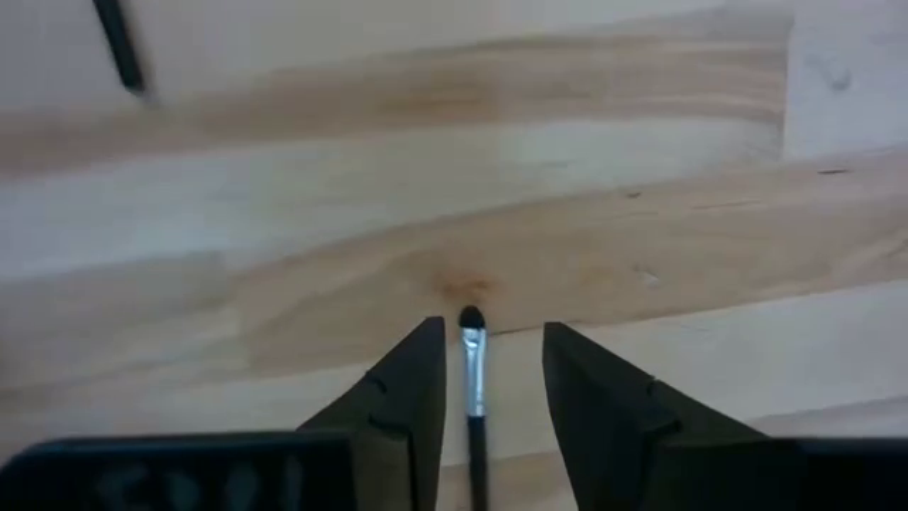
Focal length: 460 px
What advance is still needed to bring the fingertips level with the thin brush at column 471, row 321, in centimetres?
2.8 centimetres

